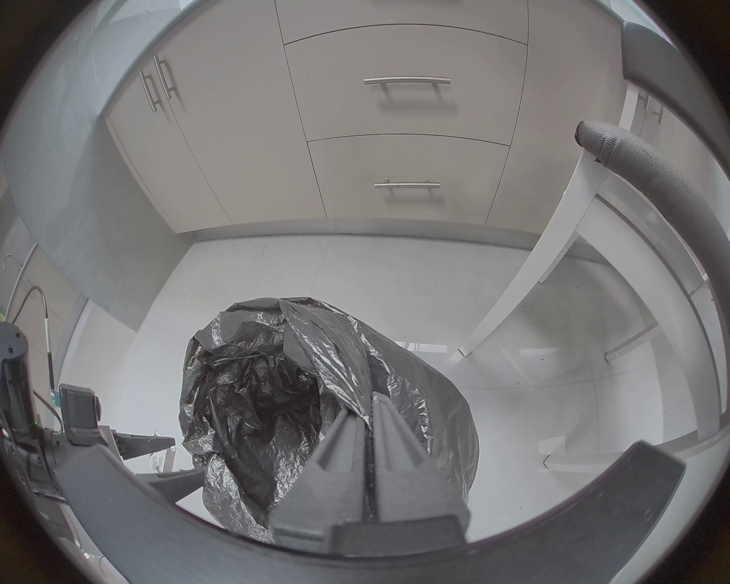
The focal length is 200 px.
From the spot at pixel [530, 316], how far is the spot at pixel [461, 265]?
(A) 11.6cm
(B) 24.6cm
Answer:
(B)
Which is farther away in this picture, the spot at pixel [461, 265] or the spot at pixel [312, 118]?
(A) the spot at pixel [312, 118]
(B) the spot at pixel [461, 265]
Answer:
(B)
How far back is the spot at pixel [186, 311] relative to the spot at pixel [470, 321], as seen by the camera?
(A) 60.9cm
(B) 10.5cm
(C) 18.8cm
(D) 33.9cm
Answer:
(B)
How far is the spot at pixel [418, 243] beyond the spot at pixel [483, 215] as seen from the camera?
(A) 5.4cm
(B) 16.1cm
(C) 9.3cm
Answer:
(B)
